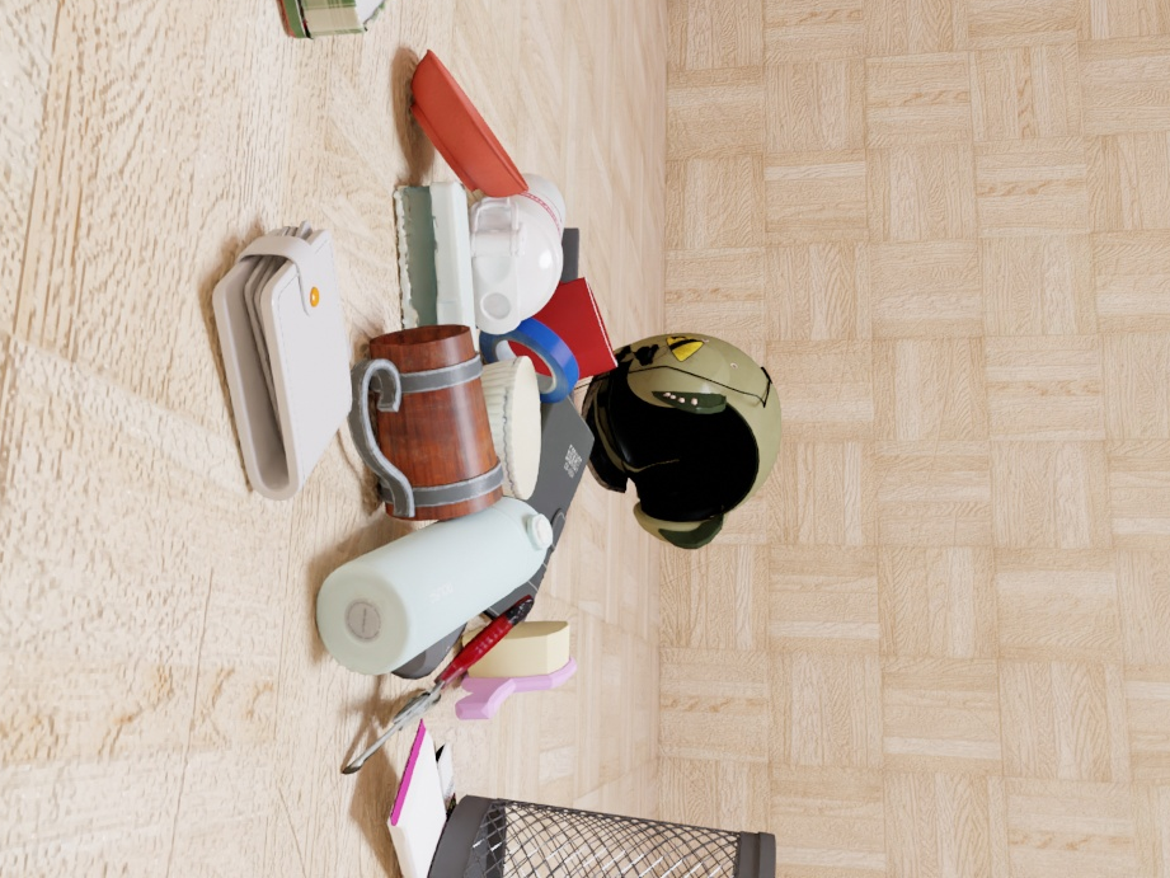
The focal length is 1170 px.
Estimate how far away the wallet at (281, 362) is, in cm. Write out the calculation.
Edge pixels: (254, 238), (298, 491)
Real size across the view ~ 13.0 cm
Size in pixels = sqrt((298 - 254)**2 + (491 - 238)**2) = 257 px
Distance from the camera = focal length * real size / size in pixels = 1170 * 13.0 / 257 = 59.2 cm
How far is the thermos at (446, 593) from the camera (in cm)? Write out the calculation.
Edge pixels: (325, 647), (536, 510)
Real size across the view ~ 15.8 cm
Size in pixels = sqrt((536 - 325)**2 + (647 - 510)**2) = 252 px
Distance from the camera = focal length * real size / size in pixels = 1170 * 15.8 / 252 = 73.4 cm
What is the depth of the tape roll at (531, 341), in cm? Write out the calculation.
Edge pixels: (480, 333), (571, 393)
Real size across the view ~ 9.2 cm
Size in pixels = sqrt((571 - 480)**2 + (393 - 333)**2) = 109 px
Distance from the camera = focal length * real size / size in pixels = 1170 * 9.2 / 109 = 98.8 cm
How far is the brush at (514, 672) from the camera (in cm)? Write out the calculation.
Edge pixels: (455, 707), (571, 653)
Real size across the view ~ 10.2 cm
Size in pixels = sqrt((571 - 455)**2 + (707 - 653)**2) = 128 px
Distance from the camera = focal length * real size / size in pixels = 1170 * 10.2 / 128 = 93.2 cm
